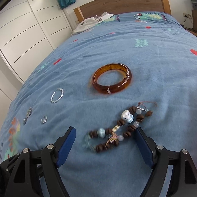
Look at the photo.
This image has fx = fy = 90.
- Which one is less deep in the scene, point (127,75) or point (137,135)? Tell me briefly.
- Point (137,135) is closer to the camera.
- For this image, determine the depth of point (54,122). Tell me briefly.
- 160 mm.
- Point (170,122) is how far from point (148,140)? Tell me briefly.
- Close to 43 mm.
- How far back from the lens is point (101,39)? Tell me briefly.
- I'd say 382 mm.
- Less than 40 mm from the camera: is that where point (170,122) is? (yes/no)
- No.
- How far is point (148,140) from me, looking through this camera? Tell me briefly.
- Roughly 74 mm.
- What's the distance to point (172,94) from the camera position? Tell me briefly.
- Point (172,94) sits about 107 mm away.
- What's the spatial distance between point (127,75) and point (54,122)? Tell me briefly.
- Estimated: 160 mm.
